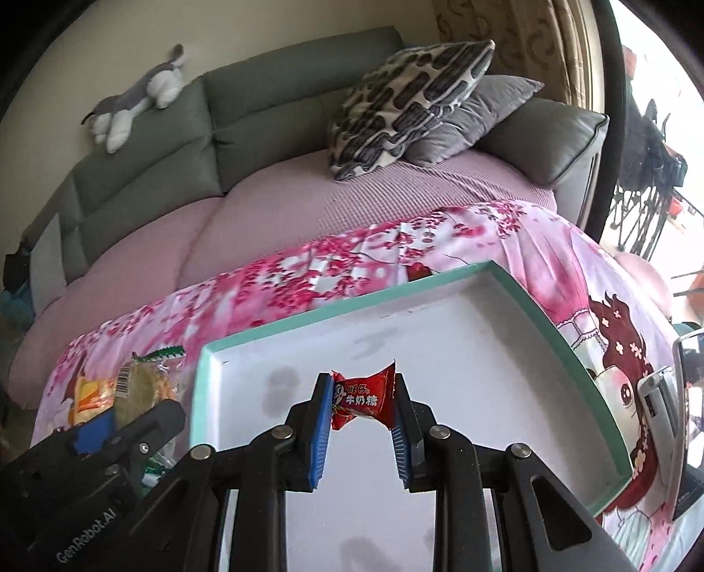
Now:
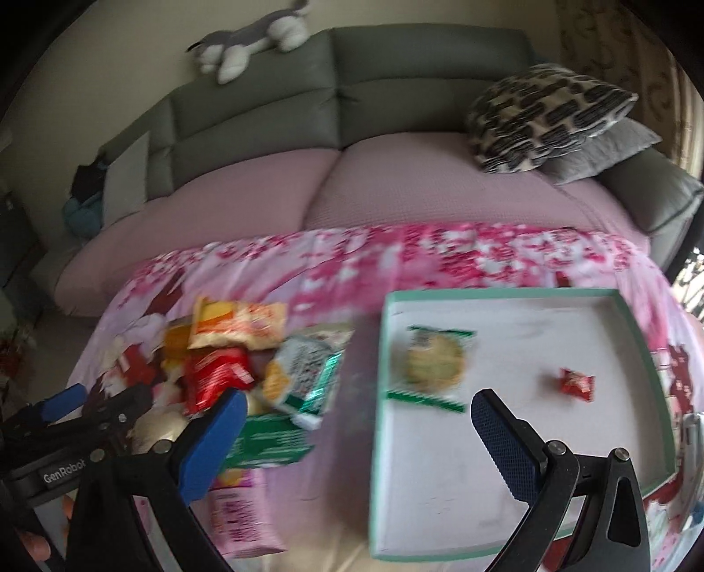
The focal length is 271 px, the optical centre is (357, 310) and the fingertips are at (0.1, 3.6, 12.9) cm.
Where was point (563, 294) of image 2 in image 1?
[416, 288]
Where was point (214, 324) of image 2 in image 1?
[88, 401]
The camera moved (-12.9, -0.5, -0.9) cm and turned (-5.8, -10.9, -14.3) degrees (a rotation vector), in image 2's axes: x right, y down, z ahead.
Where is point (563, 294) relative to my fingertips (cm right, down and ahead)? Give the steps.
In image 1: (416, 288)
Lens distortion: too large to triangulate
Depth ≈ 23.0 cm
Right of the camera ≈ 22.3 cm
Down from the camera ≈ -1.8 cm
From the fingertips = (right, down, depth) − fingertips = (22.3, -1.8, 23.0) − (0.1, 3.6, 12.9) = (22.2, -5.4, 10.1) cm
Between the fingers? no
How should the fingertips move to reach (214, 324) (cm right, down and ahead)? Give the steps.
In image 1: (88, 401)
Lens distortion: too large to triangulate
Depth ≈ 23.4 cm
Right of the camera ≈ -13.6 cm
Down from the camera ≈ 1.3 cm
From the fingertips = (right, down, depth) − fingertips = (-13.6, 1.3, 23.4) − (0.1, 3.6, 12.9) = (-13.7, -2.3, 10.5) cm
Between the fingers? no
